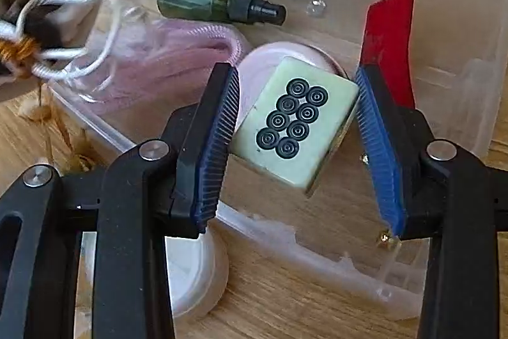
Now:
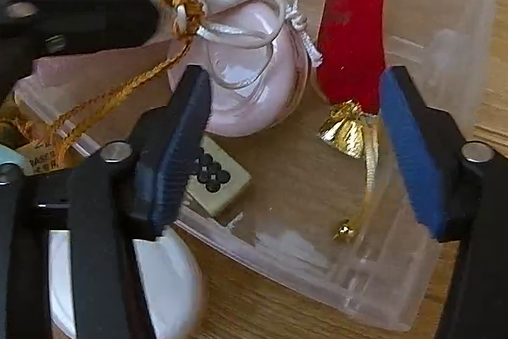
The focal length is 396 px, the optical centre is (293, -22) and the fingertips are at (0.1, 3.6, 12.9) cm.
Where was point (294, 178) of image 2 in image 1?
[343, 198]
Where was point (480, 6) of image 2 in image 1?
[500, 37]
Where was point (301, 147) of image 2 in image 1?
[349, 171]
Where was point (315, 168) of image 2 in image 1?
[361, 188]
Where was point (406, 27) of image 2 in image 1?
[440, 58]
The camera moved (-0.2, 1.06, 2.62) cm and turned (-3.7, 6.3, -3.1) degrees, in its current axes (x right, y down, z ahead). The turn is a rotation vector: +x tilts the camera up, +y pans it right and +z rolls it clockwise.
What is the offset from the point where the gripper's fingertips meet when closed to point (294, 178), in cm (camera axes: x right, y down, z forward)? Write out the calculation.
Match in image 1: (343, 198)
Lens distortion: too large to triangulate
Depth ≈ 16.7 cm
Right of the camera ≈ 0.0 cm
Down from the camera ≈ 9.3 cm
From the fingertips = (right, down, depth) − fingertips = (0.0, 9.3, 16.7) − (0.1, 3.6, 12.9) = (-0.1, 5.7, 3.8) cm
Between the fingers? no
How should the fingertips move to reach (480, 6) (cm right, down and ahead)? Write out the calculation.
Match in image 1: (500, 37)
Lens distortion: too large to triangulate
Depth ≈ 14.7 cm
Right of the camera ≈ 7.6 cm
Down from the camera ≈ 1.1 cm
From the fingertips = (right, down, depth) − fingertips = (7.6, 1.1, 14.7) − (0.1, 3.6, 12.9) = (7.5, -2.5, 1.8) cm
Between the fingers? no
